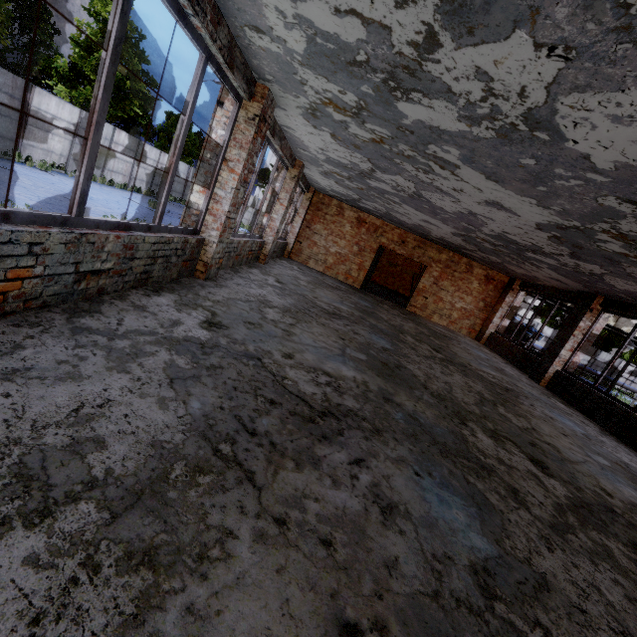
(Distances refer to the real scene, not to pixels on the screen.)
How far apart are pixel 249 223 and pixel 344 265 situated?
91.6 feet

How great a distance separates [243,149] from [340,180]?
5.04 m

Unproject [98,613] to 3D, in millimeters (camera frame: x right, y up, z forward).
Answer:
(-787, -1053, 1137)

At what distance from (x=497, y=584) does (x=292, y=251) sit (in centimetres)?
1391

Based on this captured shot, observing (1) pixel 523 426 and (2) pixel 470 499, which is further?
(1) pixel 523 426

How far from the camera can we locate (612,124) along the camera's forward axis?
8.30 ft

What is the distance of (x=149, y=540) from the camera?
4.66 ft

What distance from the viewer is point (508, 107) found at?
113 inches

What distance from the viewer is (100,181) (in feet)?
69.5

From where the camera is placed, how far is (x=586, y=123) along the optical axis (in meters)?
2.64

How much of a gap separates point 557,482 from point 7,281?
5.82 metres

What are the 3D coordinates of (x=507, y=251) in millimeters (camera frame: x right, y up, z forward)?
(5390, 1920, 9102)

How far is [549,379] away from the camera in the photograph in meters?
10.2

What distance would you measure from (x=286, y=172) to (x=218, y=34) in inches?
230

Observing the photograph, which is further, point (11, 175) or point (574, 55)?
point (11, 175)

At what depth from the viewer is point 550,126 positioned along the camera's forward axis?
9.45 ft

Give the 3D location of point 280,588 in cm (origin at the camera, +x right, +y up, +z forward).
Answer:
(-18, -124, 146)

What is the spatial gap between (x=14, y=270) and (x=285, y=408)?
2333 mm

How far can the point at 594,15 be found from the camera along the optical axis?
1776mm

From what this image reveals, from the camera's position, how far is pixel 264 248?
9844mm

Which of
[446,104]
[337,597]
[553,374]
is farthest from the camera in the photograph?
[553,374]

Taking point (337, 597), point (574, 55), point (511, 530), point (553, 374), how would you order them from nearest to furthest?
point (337, 597) → point (574, 55) → point (511, 530) → point (553, 374)

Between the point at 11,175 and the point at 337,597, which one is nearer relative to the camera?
the point at 337,597
